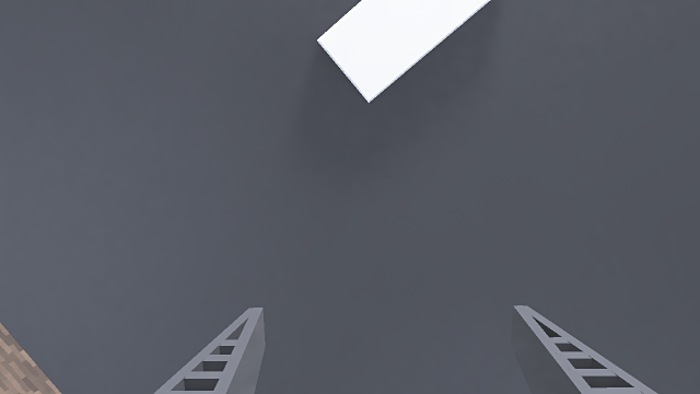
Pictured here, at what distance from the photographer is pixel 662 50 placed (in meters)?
0.382

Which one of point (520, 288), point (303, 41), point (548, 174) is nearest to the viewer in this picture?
point (303, 41)

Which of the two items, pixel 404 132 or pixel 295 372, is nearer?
pixel 404 132

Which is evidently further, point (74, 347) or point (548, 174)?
point (74, 347)

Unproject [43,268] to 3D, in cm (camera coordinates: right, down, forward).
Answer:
(-22.7, 5.3, 42.1)

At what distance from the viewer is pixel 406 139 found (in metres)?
0.397

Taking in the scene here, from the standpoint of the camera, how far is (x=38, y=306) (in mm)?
431

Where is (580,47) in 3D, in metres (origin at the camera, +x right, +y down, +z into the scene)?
(0.153, -0.099, 0.380)

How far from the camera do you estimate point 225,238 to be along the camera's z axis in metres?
0.417

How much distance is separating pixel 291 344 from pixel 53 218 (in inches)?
7.79

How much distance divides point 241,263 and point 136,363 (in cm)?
12.2

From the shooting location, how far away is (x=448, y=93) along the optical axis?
38.8cm

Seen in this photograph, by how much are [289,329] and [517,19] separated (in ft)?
0.910

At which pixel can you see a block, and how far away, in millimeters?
[391,37], 342 millimeters

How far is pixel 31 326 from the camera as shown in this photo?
17.15 inches

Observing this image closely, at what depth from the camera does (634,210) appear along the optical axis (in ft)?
1.363

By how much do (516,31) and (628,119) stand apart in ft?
0.334

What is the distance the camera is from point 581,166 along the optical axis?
0.405 m
